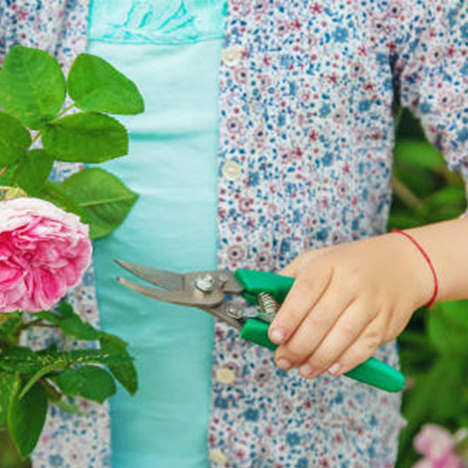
Range to the pruning shears at (236,313)? A rough figure will do.

85 cm

What's the biggest dimension of the pruning shears at (236,313)? A rough figure will do.

19 cm

The green shear handle at (261,328) is how far from the camera? A rough figure will do.

83 cm

